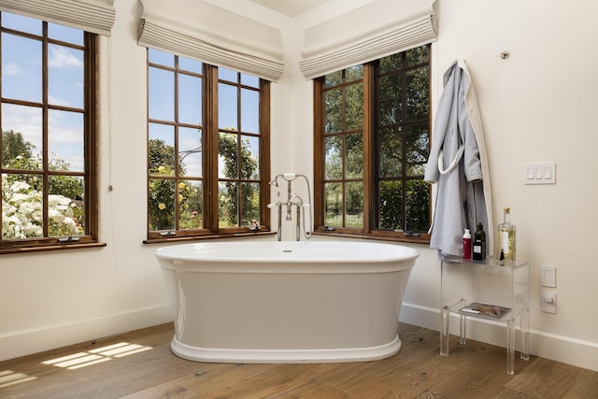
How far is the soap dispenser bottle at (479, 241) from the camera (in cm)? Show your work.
Edge pixels: (480, 222), (479, 260)
Real span ≈ 23.0 cm
Apparent span = √((480 − 479)² + (260 − 222)²) = 38 px
Focal length ≈ 430 px
Depth = focal length × real span / apparent span = 430 × 23.0 / 38 = 260.3 cm
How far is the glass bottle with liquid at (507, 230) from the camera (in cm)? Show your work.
Edge pixels: (506, 207), (506, 260)
Real span ≈ 31.8 cm
Apparent span = 260 − 207 = 53 px
Depth = focal length × real span / apparent span = 430 × 31.8 / 53 = 258.0 cm
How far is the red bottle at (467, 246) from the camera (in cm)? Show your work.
Edge pixels: (467, 228), (467, 259)
Real span ≈ 19.3 cm
Apparent span = 259 − 228 = 31 px
Depth = focal length × real span / apparent span = 430 × 19.3 / 31 = 267.7 cm
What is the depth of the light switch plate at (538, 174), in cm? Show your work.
Edge pixels: (524, 173), (555, 173)
Real span ≈ 18.8 cm
Apparent span = 555 − 524 = 31 px
Depth = focal length × real span / apparent span = 430 × 18.8 / 31 = 260.8 cm
